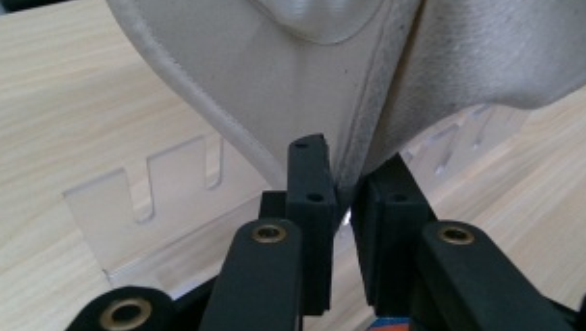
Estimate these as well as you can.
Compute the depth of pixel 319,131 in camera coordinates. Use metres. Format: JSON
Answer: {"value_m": 0.137}
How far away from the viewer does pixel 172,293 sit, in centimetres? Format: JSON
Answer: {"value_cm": 21.4}
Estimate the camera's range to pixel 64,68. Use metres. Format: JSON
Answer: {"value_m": 0.332}
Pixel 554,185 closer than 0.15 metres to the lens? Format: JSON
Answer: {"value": false}
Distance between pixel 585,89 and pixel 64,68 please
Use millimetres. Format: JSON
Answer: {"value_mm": 452}
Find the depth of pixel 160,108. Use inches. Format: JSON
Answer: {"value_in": 12.2}
